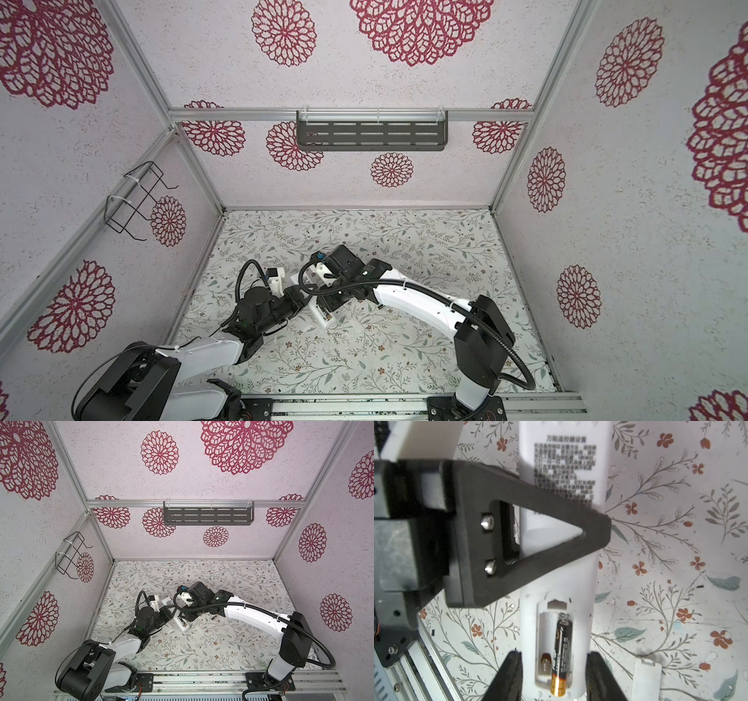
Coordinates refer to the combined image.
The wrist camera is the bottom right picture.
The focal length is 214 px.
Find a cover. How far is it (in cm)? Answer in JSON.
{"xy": [645, 686], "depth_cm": 21.1}
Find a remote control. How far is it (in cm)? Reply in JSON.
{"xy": [565, 455], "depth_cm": 10.9}
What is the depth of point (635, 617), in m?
0.225
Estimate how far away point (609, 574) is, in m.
0.238
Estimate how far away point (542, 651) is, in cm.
14.6
